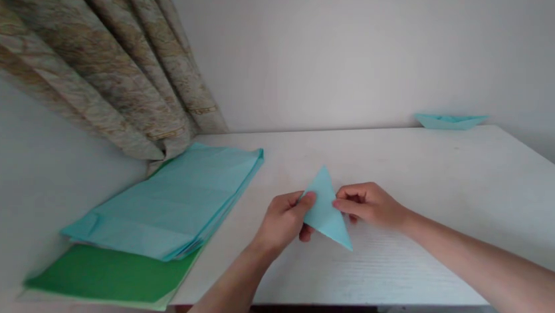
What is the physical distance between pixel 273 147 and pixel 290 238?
321 millimetres

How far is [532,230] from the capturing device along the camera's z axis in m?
0.278

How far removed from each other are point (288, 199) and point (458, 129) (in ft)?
1.801

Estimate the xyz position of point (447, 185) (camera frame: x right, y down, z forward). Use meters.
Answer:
(0.328, 0.079, 0.365)

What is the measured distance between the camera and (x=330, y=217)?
0.322m

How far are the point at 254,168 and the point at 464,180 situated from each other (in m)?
0.443

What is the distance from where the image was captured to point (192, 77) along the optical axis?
19.02 inches

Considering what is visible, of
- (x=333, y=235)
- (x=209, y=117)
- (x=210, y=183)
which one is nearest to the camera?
(x=333, y=235)

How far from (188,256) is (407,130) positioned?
585mm

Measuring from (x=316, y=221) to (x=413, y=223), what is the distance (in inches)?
5.21

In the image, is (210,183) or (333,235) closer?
(333,235)

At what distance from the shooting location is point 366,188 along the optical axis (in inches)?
12.38

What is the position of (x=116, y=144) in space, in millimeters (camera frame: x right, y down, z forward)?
(-275, -36, 439)

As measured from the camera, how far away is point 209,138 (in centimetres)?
68.0

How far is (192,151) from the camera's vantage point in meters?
0.607

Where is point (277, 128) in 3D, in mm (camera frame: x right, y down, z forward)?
(0, -111, 638)

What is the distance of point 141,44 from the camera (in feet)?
1.112

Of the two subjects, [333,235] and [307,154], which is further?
[307,154]

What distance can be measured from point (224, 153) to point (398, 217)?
0.427 meters

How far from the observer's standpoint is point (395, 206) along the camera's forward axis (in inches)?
11.37

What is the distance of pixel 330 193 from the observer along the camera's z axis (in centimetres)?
33.4

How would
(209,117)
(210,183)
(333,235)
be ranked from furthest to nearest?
(209,117) > (210,183) > (333,235)
